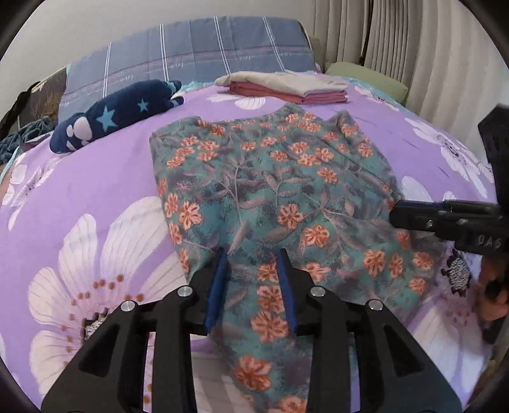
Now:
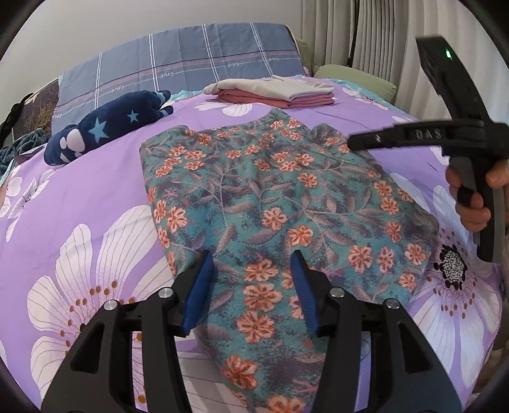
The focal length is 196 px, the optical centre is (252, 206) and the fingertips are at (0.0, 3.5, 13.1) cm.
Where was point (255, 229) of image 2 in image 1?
[271, 227]
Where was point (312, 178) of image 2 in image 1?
[332, 173]
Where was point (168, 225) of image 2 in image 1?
[181, 221]
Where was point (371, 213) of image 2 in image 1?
[382, 224]
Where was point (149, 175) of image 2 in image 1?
[160, 166]
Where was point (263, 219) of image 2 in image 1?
[279, 215]
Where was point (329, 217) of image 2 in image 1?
[346, 220]
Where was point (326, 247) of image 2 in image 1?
[341, 251]
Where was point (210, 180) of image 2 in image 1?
[224, 172]
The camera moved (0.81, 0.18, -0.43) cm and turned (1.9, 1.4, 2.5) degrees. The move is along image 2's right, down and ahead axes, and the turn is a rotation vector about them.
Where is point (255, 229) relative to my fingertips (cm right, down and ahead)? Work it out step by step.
In image 1: (271, 227)
Lens distortion: small
Corrected for the turn = (271, 227) rotated by (-1.9, -1.4, -2.5) degrees = (267, 233)
Parallax in x = 267 - 255 = 12 px
Pixels from centre = 267 - 252 = 15 px
Depth = (focal length · move right - pixels from centre · move ahead) / parallax = (196 · 0.81 - 15 · (-0.43)) / 12 = (158.76 - (-6.45)) / 12 = 165.21 / 12 = 13.8 cm
Right of the camera = (x - centre x) · depth / focal length = (255 - 252) · 13.8 / 196 = 0.2 cm
Down from the camera = (y - centre y) · depth / focal length = (229 - 206) · 13.8 / 196 = 1.6 cm
From the fingertips = (right, down, depth) - fingertips = (0.2, 1.6, 13.8) - (0.0, 3.5, 13.1) = (0.2, -1.9, 0.7) cm
Between the fingers? maybe
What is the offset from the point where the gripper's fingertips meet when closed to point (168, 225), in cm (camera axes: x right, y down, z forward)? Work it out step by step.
In image 1: (181, 221)
Lens distortion: small
Corrected for the turn = (181, 221) rotated by (-1.9, -1.4, -2.5) degrees = (176, 231)
Parallax in x = 176 - 168 = 8 px, too small to triangulate
Depth ≈ 13.1 cm
Right of the camera ≈ -6.0 cm
Down from the camera ≈ 1.4 cm
From the fingertips = (right, down, depth) - fingertips = (-6.0, 1.4, 13.1) - (0.0, 3.5, 13.1) = (-6.0, -2.1, 0.0) cm
Between the fingers? no
